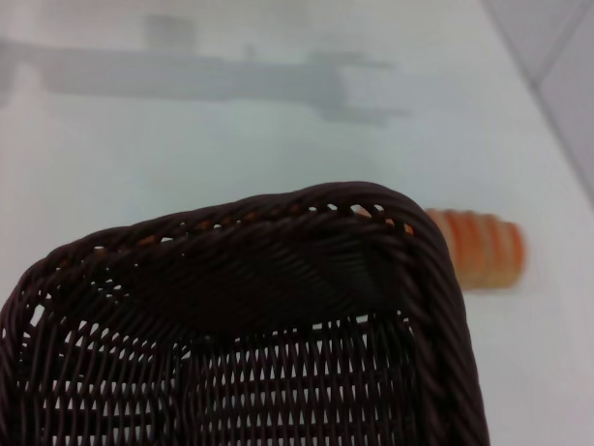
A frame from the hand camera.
From the camera's point of view, how much farther is the surface at <371, 62> than the surface at <70, 130>? No need to be exact. Say it as you would aloud. One hundred twenty-seven millimetres
what's the real distance the surface at <584, 217> to the surface at <371, 62>
No need to be exact. Say it as you would aloud. Two hundred forty-eight millimetres
The surface at <210, 365> to the surface at <55, 167>, how far? No need to be exact. Say it as you would aloud. Two hundred thirteen millimetres
So how far away from us is the surface at <103, 105> in this picture? No need to be exact. Say it as you would aloud. Four hundred eighty-six millimetres
Give the depth of the surface at <210, 365> relative to the camera. No need to be exact. Say it as you would aloud. Three hundred twenty-four millimetres
